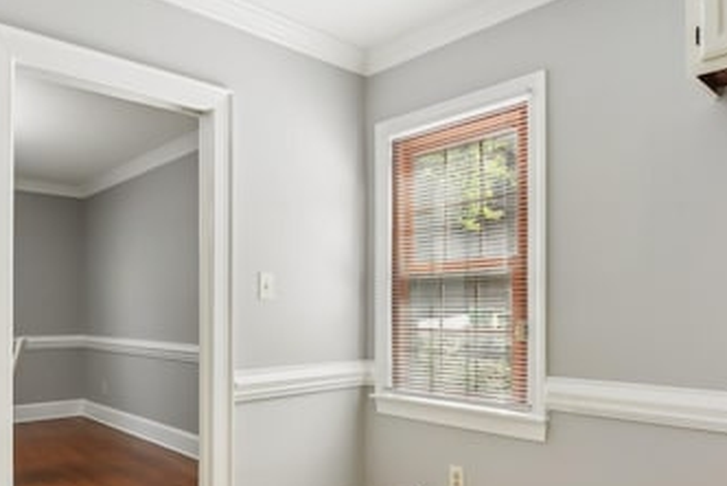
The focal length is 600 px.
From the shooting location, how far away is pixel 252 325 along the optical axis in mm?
2765

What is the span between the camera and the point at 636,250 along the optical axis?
7.47 ft

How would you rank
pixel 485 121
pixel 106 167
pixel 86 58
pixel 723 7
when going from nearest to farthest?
pixel 723 7, pixel 86 58, pixel 485 121, pixel 106 167

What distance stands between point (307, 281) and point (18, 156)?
12.3 feet

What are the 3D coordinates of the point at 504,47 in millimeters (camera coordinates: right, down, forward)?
(625, -849, 2802)

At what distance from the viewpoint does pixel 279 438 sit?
2805 millimetres

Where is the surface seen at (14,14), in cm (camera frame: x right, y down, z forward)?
(-124, -79, 223)

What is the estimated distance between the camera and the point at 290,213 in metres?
2.98

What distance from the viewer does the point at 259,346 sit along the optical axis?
9.13 feet

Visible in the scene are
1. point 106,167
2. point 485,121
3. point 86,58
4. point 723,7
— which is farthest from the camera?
point 106,167

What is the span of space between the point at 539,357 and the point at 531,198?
2.22 feet

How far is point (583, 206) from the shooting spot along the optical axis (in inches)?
96.2

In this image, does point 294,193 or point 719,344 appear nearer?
point 719,344

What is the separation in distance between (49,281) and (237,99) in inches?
182

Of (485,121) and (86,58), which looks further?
(485,121)

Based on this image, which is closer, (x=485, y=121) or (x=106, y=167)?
(x=485, y=121)

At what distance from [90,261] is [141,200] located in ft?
4.56

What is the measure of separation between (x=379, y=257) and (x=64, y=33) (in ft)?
5.63

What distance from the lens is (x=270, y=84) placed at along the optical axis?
299cm

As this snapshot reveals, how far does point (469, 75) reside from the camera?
293cm

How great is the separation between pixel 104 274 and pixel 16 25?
437cm

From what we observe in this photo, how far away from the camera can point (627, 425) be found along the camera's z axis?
7.28ft

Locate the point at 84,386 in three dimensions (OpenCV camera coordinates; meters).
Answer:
(-3.08, 1.60, 6.41)
